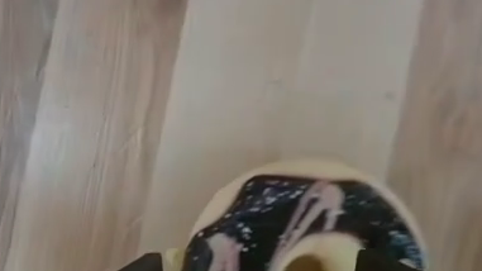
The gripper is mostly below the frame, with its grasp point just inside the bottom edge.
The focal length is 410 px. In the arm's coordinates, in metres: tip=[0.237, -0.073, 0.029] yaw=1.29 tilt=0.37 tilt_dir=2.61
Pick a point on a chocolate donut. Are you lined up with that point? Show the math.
Chocolate donut: at (297, 222)
Where the gripper would land: (255, 260)
Offset right in the picture ≈ 0.013 m
Offset up in the picture ≈ 0.011 m
Picture right, in the arm's axes = (cos(yaw), sin(yaw)) = (cos(1.29), sin(1.29)) = (0.277, 0.961)
Picture up, in the arm's axes = (-sin(yaw), cos(yaw)) = (-0.961, 0.277)
Move = offset right · picture right + offset up · picture up = 0.013 · (0.277, 0.961) + 0.011 · (-0.961, 0.277) = (-0.007, 0.016) m
New position = tip + move = (0.237, -0.073) + (-0.007, 0.016) = (0.230, -0.057) m
Length of the move = √((-0.007)² + 0.016²) = 0.017 m
Lined up (within 0.02 m)? 0.017 < 0.02, so yes
